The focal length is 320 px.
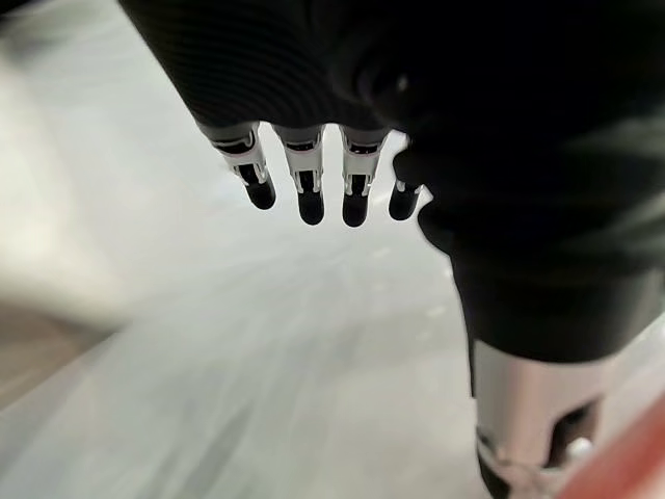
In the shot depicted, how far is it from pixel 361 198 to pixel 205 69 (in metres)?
0.107

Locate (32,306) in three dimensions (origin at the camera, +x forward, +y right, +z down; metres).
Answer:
(0.176, -0.168, 0.020)

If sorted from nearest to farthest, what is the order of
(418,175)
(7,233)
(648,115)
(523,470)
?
(648,115), (418,175), (523,470), (7,233)

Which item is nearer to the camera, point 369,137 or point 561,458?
point 561,458

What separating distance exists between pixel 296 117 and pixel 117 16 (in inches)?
19.74

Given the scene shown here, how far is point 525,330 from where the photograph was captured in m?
0.062

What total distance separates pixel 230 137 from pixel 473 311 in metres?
0.098

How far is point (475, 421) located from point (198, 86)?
210 millimetres

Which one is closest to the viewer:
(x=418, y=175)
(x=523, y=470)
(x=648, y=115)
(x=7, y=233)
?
(x=648, y=115)

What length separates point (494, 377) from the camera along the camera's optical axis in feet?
0.241

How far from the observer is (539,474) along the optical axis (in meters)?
0.086

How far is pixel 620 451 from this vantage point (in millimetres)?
177

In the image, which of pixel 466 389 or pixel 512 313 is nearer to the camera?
pixel 512 313

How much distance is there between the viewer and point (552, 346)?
0.061 m

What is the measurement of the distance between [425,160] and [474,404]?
0.600ft

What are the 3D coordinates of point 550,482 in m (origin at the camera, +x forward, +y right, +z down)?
(0.090, 0.059, 0.060)

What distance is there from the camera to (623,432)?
18.2 centimetres

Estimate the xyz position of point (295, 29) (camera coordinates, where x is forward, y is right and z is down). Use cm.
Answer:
(6.0, -0.8, -4.5)

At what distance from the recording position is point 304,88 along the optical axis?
0.076 metres

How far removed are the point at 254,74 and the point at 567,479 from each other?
238 millimetres

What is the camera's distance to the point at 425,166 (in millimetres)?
61

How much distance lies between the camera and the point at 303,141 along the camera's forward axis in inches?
4.97

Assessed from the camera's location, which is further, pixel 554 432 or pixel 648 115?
pixel 554 432
